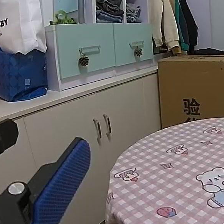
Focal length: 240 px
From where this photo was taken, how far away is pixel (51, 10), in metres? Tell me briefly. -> The distance between the lens and pixel (51, 10) is 1.351 metres.
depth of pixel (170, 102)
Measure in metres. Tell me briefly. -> The range from the camera to pixel (170, 102) is 1.427 metres.
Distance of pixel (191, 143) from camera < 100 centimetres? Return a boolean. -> True
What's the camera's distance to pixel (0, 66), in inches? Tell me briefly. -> In camera coordinates, pixel (0, 66) has a depth of 38.0 inches.
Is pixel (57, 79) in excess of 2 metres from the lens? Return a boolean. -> False
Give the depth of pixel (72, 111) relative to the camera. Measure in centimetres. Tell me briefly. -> The range from the camera to pixel (72, 111) is 101.7 centimetres.
